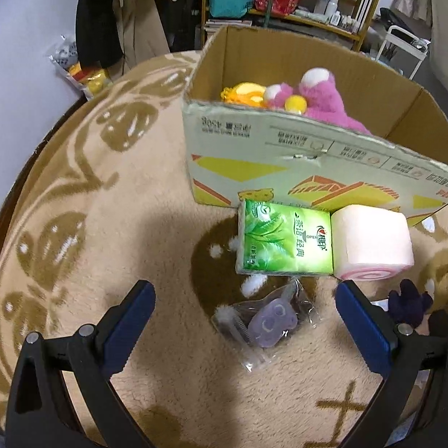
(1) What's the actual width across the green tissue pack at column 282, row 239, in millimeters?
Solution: 52 millimeters.
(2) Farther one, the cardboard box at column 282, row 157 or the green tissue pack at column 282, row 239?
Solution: The green tissue pack.
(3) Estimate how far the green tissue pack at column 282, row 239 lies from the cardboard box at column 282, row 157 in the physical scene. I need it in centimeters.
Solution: 6.0 centimeters.
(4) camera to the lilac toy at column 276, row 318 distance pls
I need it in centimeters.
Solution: 16.0 centimeters.
